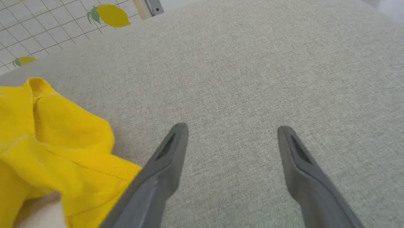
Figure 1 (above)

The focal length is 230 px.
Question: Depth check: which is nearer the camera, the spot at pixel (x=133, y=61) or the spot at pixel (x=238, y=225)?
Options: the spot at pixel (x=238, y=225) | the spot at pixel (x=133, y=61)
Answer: the spot at pixel (x=238, y=225)

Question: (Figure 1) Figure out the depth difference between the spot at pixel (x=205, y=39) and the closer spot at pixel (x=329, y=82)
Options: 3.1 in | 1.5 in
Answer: 3.1 in

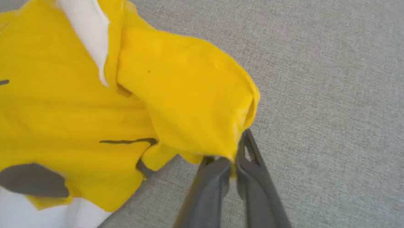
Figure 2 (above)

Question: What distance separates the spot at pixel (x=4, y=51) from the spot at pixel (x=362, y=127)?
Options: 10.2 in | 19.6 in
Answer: 10.2 in

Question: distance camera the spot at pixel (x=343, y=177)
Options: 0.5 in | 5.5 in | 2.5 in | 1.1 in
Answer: 5.5 in

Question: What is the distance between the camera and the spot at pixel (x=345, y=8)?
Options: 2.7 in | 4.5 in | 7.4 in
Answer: 7.4 in

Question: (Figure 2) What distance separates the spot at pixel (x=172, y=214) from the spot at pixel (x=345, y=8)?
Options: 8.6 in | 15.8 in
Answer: 8.6 in

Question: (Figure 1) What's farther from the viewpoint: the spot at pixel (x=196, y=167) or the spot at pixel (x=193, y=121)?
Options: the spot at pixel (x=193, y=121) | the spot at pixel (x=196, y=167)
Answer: the spot at pixel (x=193, y=121)

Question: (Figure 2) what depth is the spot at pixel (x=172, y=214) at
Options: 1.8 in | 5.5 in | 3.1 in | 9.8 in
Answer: 5.5 in

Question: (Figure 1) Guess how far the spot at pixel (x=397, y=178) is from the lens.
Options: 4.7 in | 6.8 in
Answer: 4.7 in

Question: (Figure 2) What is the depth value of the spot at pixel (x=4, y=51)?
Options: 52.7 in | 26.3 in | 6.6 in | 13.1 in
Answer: 6.6 in

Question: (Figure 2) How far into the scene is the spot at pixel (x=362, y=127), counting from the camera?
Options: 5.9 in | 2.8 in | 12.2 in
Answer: 5.9 in

